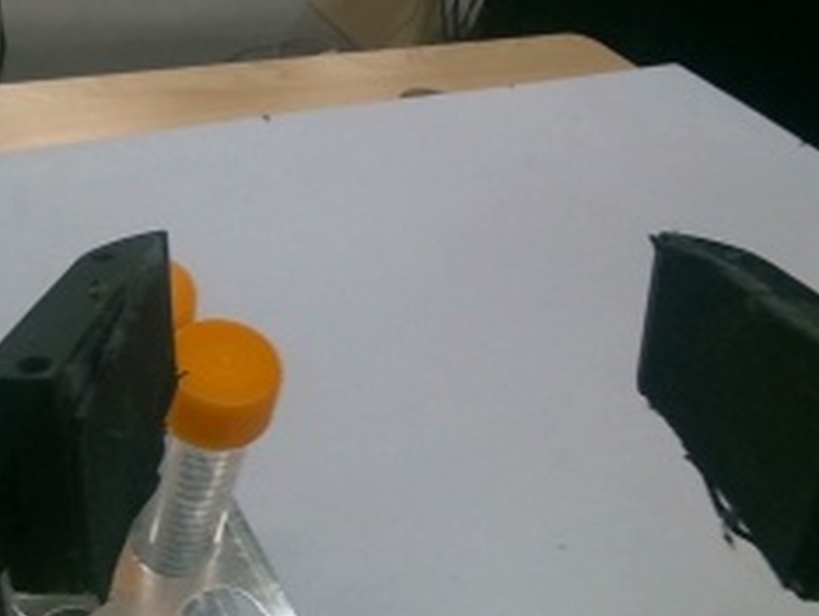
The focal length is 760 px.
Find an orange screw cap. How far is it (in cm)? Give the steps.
Position in the image: (225, 355)
Endpoints: (220, 450), (231, 325)
Apparent size = √((231 - 220)² + (450 - 325)²) = 125 px
Physical size ≈ 2.2 cm
Depth = focal length · physical size / apparent size = 760 · 2.2 / 125 = 13.4 cm
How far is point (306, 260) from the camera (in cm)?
35.5
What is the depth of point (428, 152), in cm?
45.4
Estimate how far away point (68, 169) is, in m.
0.372
